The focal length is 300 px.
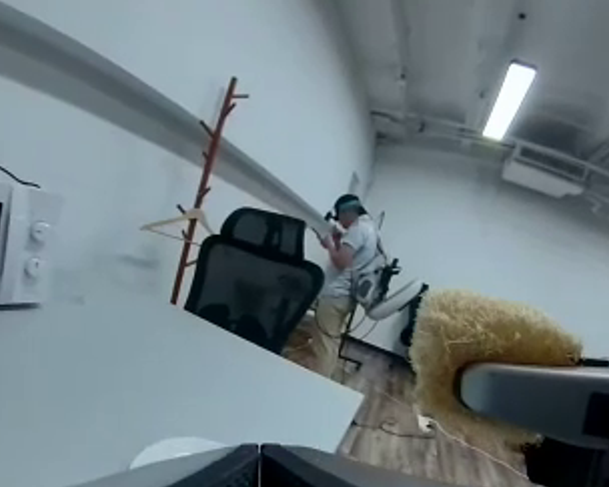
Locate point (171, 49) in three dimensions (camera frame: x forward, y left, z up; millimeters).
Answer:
(1059, 491, 792)

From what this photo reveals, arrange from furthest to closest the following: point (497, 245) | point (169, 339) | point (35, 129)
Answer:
1. point (497, 245)
2. point (35, 129)
3. point (169, 339)

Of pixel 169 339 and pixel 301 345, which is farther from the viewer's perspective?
pixel 301 345

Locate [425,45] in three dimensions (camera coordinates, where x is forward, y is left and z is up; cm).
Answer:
(262.1, -114.9, 185.5)

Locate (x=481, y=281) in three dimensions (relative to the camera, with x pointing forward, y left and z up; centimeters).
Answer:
(382.1, -236.5, -43.4)

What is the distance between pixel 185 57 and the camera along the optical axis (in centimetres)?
113.5

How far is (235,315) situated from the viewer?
3.514ft

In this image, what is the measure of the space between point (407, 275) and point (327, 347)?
249.8 cm

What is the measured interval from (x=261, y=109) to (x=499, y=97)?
2.074 metres

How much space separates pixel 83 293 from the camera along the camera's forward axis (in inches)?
26.35

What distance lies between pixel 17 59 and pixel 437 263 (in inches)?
172.96

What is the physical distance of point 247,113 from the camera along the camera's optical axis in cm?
161.6

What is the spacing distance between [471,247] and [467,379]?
4372mm

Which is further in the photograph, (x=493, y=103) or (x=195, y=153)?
(x=493, y=103)

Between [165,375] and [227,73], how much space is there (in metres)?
1.428

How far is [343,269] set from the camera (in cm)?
199.4

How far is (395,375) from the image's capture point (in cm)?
325.6

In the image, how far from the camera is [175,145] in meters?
1.349

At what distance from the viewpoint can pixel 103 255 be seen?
109.2 centimetres

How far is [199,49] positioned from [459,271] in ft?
12.790

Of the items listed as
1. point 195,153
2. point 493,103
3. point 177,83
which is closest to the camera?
point 177,83

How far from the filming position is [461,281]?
12.806 feet
